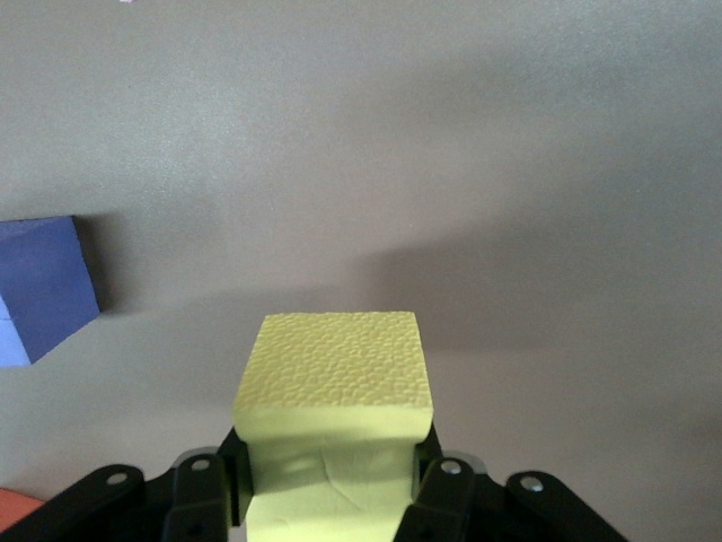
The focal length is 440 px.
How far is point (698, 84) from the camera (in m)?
0.213
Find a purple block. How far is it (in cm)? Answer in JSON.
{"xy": [49, 302], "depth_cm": 22.6}
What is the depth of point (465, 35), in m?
0.209
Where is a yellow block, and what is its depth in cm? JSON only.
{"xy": [332, 409], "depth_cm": 12.5}
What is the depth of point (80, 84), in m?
0.221
